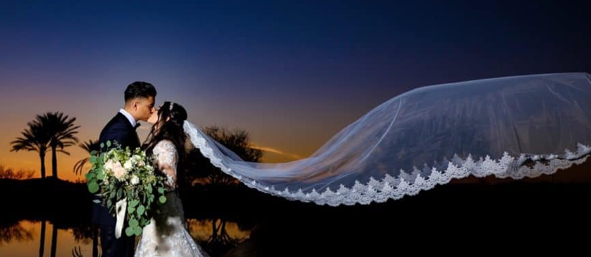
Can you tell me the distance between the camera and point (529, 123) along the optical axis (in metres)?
4.61

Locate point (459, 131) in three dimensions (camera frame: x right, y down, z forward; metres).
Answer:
(1.51, 0.03, 4.73)

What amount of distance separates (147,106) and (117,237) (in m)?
1.15

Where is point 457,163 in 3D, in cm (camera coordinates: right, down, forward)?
(144, 31, 454)

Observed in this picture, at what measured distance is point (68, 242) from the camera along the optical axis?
47.6ft

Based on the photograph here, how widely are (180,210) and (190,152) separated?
16.5 metres

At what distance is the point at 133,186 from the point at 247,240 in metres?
5.15

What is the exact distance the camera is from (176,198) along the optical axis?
438 cm

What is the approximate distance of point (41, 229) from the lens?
1774 centimetres

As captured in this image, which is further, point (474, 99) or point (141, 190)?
point (474, 99)

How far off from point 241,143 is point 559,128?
2104 centimetres

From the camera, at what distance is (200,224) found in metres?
21.4

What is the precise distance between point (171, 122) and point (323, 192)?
1607 millimetres

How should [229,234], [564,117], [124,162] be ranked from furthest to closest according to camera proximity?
1. [229,234]
2. [564,117]
3. [124,162]

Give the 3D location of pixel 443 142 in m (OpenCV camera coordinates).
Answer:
(1.37, 0.14, 4.72)

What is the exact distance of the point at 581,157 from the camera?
4.54m

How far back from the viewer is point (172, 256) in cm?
423

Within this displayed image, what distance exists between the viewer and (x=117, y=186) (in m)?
3.83

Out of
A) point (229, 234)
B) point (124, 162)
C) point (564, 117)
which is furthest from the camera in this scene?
point (229, 234)

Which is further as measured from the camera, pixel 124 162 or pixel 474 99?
pixel 474 99

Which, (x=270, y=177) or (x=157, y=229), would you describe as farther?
(x=270, y=177)

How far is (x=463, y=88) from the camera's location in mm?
4925

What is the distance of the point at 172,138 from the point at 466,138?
2675mm
